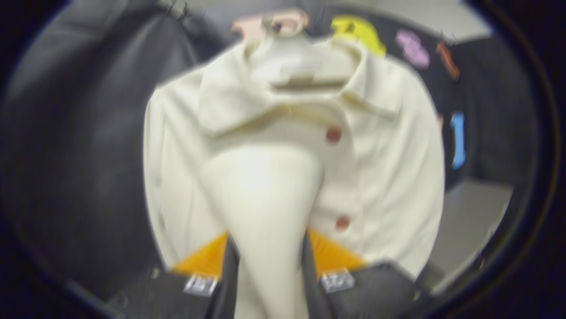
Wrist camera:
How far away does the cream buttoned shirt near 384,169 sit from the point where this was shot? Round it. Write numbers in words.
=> Sixteen centimetres.
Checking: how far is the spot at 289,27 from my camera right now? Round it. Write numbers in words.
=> Forty-six centimetres.
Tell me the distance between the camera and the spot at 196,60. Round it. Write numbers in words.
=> Forty-eight centimetres.
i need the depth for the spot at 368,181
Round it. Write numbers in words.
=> Sixteen centimetres.
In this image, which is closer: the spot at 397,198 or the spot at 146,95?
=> The spot at 397,198.
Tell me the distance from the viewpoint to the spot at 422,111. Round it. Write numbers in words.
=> Seventeen centimetres.
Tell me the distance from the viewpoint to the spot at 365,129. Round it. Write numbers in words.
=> Sixteen centimetres.
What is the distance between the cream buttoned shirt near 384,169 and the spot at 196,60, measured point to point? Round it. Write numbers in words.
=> Sixty-five centimetres.
